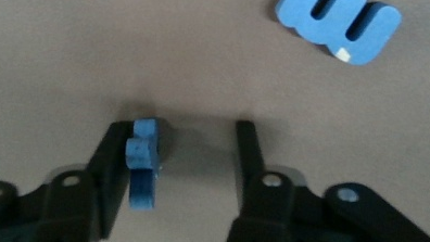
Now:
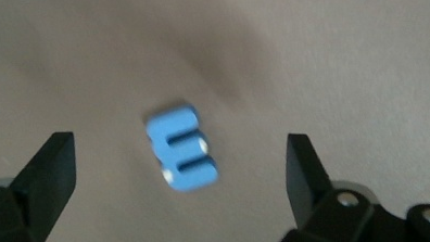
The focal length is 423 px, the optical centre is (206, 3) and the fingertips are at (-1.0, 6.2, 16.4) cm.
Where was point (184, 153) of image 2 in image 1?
[341, 16]
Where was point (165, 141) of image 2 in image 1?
[309, 16]
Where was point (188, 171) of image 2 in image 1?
[360, 31]
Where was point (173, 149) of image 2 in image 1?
[323, 19]
